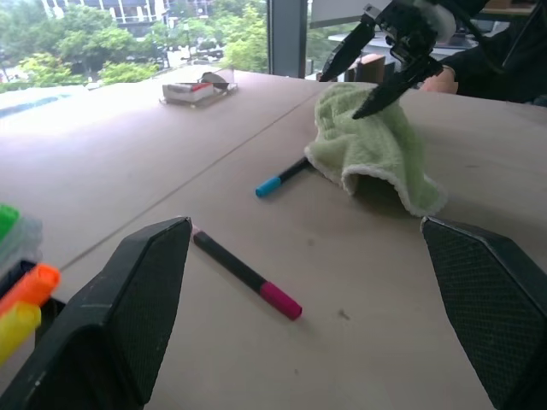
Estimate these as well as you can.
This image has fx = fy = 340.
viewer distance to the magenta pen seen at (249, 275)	24 cm
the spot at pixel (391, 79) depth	32 cm
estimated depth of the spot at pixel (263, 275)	25 cm
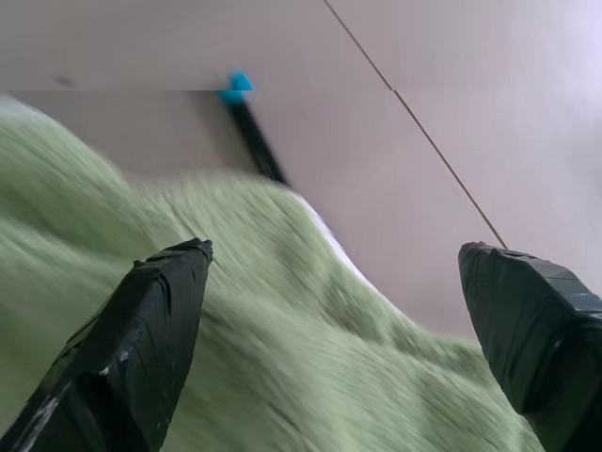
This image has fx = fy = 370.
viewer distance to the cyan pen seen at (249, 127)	20 cm
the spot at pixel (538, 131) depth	27 cm
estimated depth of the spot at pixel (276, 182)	19 cm
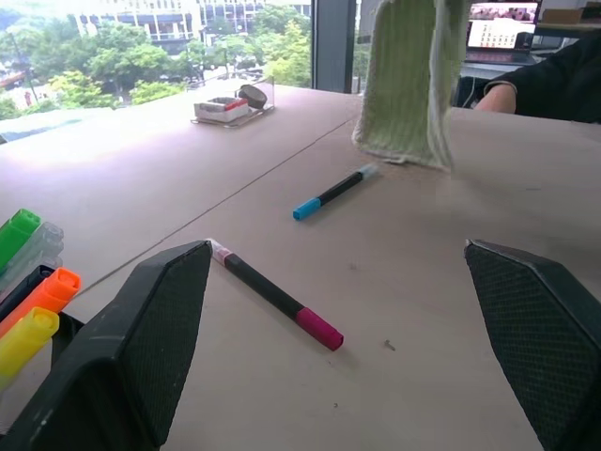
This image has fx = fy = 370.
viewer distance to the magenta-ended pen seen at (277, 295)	24 cm
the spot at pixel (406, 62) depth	37 cm
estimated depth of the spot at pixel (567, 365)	6 cm
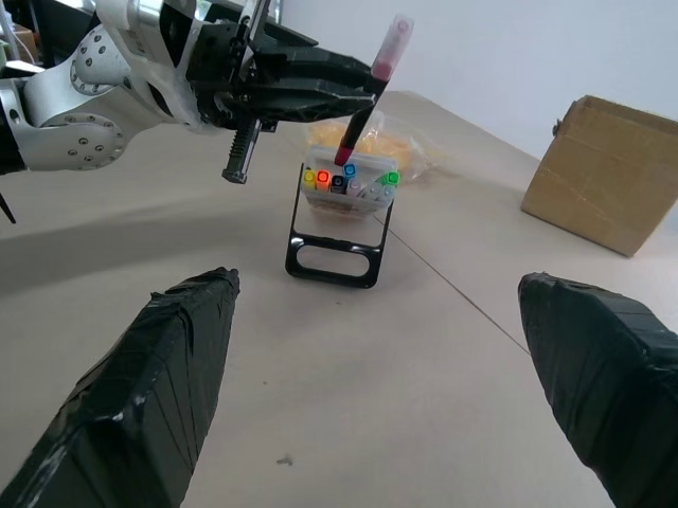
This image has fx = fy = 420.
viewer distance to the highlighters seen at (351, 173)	31 cm
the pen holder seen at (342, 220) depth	41 cm
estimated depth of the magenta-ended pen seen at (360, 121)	26 cm
